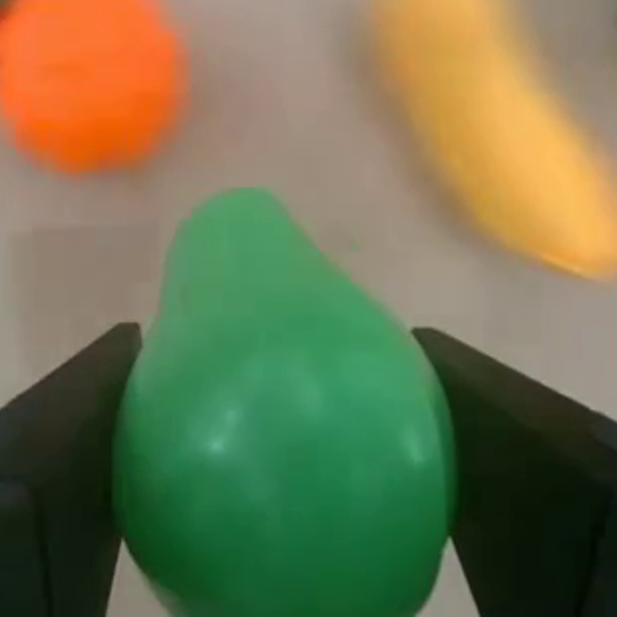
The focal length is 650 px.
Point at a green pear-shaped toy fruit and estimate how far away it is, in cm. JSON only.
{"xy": [283, 490], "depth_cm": 7.3}
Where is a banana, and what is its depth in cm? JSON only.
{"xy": [530, 178], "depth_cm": 16.5}
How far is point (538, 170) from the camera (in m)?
0.164
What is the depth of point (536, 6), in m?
0.190
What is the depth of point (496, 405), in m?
0.079
